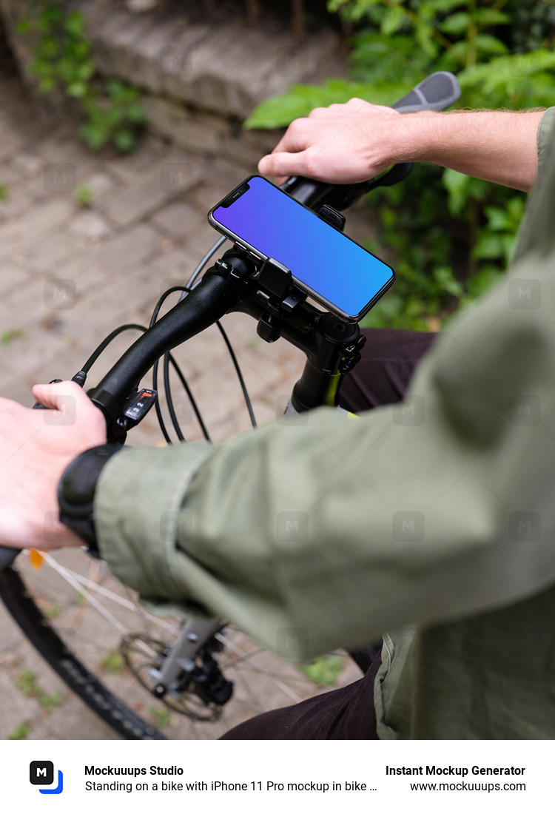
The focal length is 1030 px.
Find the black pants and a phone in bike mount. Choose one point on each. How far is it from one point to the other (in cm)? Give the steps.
Black pants: at (356, 697), depth ≈ 78.8 cm
Phone in bike mount: at (303, 246), depth ≈ 74.2 cm
Difference across the image ≈ 33.9 cm
Depth difference = 78.8 - 74.2 = 4.6 cm
Total distance = sqrt(difference across the image^2 + depth difference^2) = sqrt(33.9^2 + 4.6^2) = 34.2 cm
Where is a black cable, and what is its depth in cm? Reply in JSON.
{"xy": [238, 374], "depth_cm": 87.3}
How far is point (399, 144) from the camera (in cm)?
84.1
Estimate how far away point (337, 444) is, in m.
0.578
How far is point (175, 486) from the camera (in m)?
0.605
